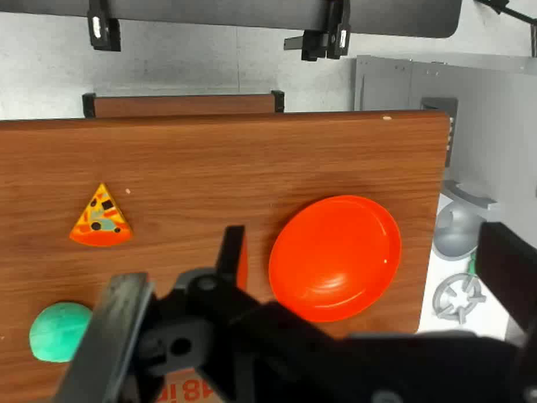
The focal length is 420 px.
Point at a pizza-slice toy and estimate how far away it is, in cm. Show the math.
Location: (100, 229)
Edge pixels: (84, 209), (130, 237)
Size in the image = √((130 - 84)² + (237 - 209)²) = 54 px
Physical size ≈ 5.6 cm
Distance = focal length × physical size / size in the image = 420 × 5.6 / 54 = 43.6 cm
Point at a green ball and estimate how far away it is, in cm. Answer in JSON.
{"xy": [62, 320], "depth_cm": 45.8}
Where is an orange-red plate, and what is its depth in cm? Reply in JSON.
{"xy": [335, 258], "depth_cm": 58.2}
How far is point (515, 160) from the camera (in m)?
0.63
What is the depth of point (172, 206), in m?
0.49
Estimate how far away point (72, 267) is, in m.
0.48
